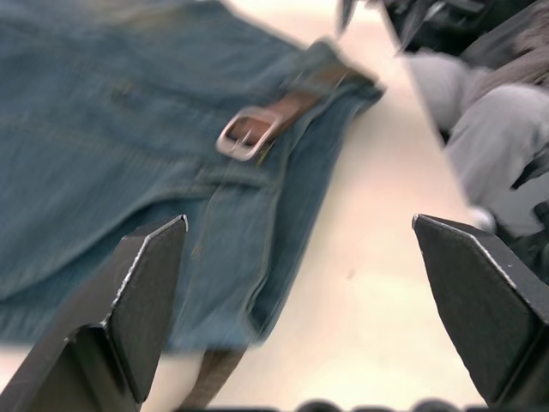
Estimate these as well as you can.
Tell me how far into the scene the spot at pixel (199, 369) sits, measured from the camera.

15.4 cm.

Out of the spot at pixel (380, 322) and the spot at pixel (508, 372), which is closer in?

The spot at pixel (508, 372).

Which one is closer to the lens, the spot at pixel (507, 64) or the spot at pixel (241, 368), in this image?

The spot at pixel (241, 368).

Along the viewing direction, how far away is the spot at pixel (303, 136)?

26.8 cm.

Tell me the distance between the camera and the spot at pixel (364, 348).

17.6 cm.

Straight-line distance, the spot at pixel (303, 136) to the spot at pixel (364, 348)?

16.0 cm.

